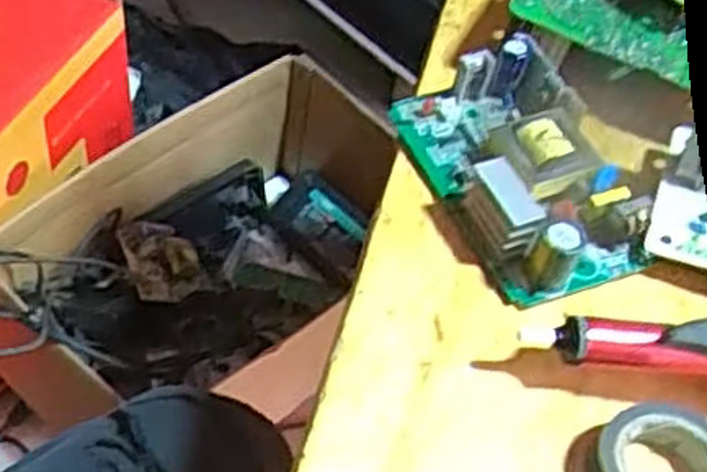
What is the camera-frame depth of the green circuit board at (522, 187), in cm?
42.8
